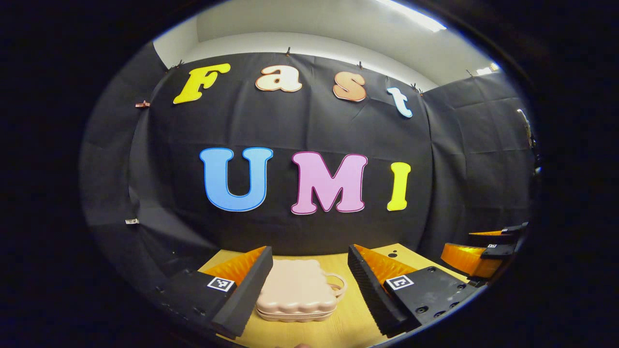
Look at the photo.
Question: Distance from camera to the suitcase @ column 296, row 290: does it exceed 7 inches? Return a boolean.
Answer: True

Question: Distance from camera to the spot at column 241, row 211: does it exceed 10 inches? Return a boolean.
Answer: True

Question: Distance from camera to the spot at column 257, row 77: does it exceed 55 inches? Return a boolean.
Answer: False

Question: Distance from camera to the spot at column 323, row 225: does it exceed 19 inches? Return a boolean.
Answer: True

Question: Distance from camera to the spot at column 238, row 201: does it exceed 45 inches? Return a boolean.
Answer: False

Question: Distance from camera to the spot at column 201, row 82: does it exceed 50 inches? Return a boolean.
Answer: False

